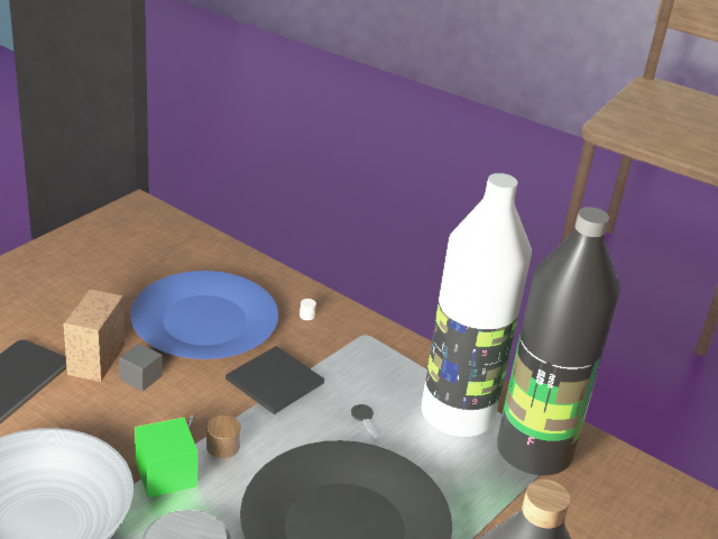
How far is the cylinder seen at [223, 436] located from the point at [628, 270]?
Roughly 1.89 metres in a straight line.
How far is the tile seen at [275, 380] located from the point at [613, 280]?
Roughly 0.42 metres in a straight line.
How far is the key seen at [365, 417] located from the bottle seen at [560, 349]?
Roughly 0.26 metres in a straight line.
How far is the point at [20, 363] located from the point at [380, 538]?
Roughly 0.48 metres in a straight line.
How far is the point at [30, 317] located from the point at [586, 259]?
Roughly 0.70 metres in a straight line.
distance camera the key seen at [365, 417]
Somewhere near 1.24 metres.
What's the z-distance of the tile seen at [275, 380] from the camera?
1.27 metres or so.
